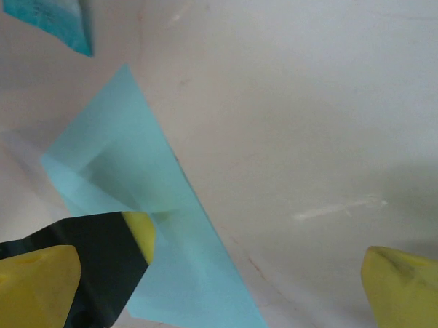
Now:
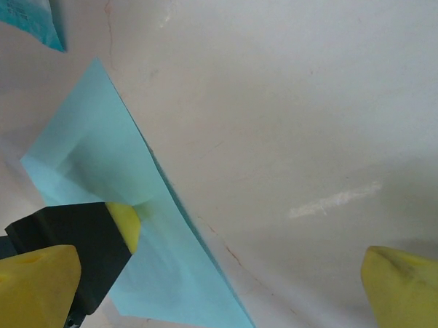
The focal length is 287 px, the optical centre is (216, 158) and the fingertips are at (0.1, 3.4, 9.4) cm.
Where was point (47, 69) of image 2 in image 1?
[72, 72]
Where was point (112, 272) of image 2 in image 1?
[129, 283]
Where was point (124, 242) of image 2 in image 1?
[141, 253]
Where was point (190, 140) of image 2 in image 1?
[220, 150]
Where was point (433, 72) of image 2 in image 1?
out of view
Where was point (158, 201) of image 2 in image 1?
[182, 209]
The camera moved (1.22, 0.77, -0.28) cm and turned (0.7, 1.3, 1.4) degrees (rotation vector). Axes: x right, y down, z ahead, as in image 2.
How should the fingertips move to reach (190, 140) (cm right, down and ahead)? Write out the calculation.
Same point in image 1: (220, 150)
Lens distortion: small
Corrected for the turn = (220, 150) rotated by (-0.7, -1.3, -1.4) degrees = (213, 153)
Disparity in x = 213 − 190 = 23 px
Pixels from centre = 213 − 216 = -3 px
Depth = (focal length × move right − pixels from centre × move ahead) / disparity = (287 × 1.22 − (-3) × (-0.28)) / 23 = (350.14 − 0.84) / 23 = 349.3 / 23 = 15.2 cm
Right of the camera = (x − centre x) × depth / focal length = (190 − 216) × 15.2 / 287 = -1.4 cm
Down from the camera = (y − centre y) × depth / focal length = (140 − 158) × 15.2 / 287 = -1.0 cm
From the fingertips = (right, down, depth) − fingertips = (-1.4, -1.0, 15.2) − (0.1, 3.4, 9.4) = (-1.5, -4.4, 5.8) cm
Would closing now pinch that exact spot? no
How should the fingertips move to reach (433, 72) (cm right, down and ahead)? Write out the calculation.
Same point in image 1: out of view, so can't triangulate
Depth by eye ≈ 8.0 cm
Right of the camera = (x − centre x) × depth / focal length = (433 − 216) × 8.0 / 287 = 6.0 cm
Down from the camera = (y − centre y) × depth / focal length = (72 − 158) × 8.0 / 287 = -2.4 cm
From the fingertips = (right, down, depth) − fingertips = (6.0, -2.4, 8.0) − (0.1, 3.4, 9.4) = (5.9, -5.8, -1.4) cm
Would closing now pinch that exact spot? no
